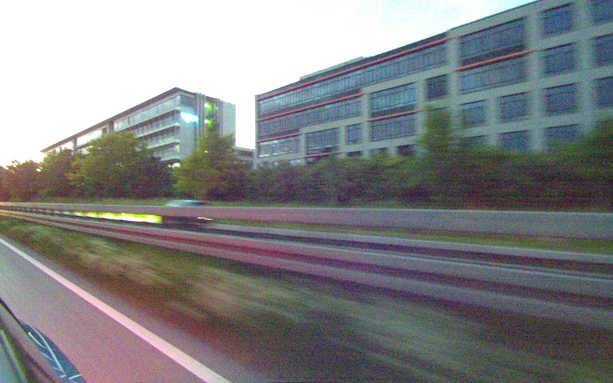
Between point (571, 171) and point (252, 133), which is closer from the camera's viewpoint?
point (571, 171)

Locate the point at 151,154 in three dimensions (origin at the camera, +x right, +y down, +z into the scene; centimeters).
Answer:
(-2837, -662, 6028)

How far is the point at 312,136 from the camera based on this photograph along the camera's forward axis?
44.7m

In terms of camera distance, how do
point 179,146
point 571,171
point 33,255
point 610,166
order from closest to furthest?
1. point 33,255
2. point 610,166
3. point 571,171
4. point 179,146

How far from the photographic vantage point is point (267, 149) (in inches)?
2000

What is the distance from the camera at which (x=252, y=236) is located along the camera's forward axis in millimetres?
12601

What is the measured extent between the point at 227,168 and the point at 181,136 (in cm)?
3562

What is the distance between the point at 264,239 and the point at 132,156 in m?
56.6

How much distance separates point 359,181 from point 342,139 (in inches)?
544

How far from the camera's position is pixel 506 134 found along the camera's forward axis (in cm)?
3050

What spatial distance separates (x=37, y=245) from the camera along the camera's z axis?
8.76 meters

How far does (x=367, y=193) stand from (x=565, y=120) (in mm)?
17663

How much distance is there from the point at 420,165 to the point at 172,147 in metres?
56.0

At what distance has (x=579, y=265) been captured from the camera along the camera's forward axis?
687cm

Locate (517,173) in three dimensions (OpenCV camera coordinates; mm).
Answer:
(14080, -1100, 20805)

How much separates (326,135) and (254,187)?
13.0 meters

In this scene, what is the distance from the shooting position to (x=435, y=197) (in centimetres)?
2450

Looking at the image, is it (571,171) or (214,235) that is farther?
(571,171)

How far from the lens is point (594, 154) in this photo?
54.9ft

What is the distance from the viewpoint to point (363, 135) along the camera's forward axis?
129 ft

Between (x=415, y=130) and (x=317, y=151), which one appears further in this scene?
(x=317, y=151)

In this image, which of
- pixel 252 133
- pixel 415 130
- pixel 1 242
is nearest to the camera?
pixel 1 242

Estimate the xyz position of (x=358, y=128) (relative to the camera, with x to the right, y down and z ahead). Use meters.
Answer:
(7.44, -7.98, 42.11)
